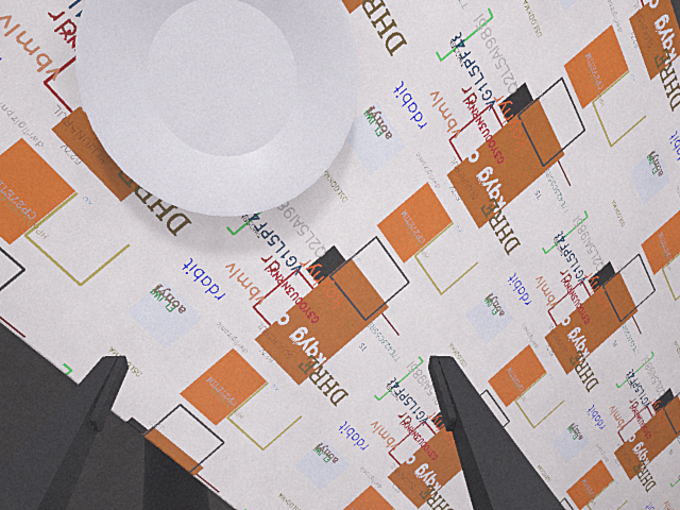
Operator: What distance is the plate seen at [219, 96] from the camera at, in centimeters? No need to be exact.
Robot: 28 centimeters
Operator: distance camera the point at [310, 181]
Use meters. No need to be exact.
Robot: 0.30 meters
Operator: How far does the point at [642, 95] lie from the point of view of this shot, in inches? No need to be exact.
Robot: 16 inches
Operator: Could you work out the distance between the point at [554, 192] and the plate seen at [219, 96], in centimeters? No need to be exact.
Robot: 27 centimeters
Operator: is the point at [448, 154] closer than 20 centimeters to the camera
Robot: No
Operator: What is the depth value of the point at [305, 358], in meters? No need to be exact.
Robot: 0.36 meters
